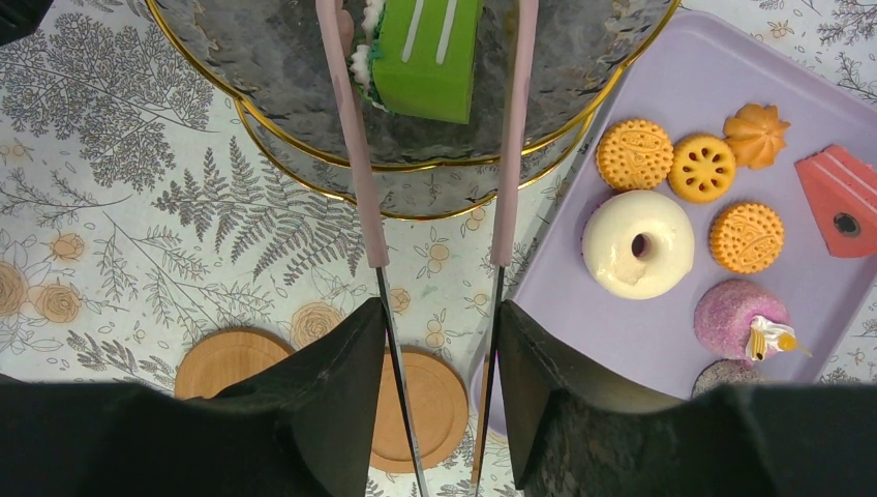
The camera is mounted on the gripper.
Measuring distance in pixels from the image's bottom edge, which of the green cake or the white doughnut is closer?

the white doughnut

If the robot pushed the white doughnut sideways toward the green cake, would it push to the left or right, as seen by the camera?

left

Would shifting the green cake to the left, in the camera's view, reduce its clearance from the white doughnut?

no

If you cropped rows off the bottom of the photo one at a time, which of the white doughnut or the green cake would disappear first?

the white doughnut

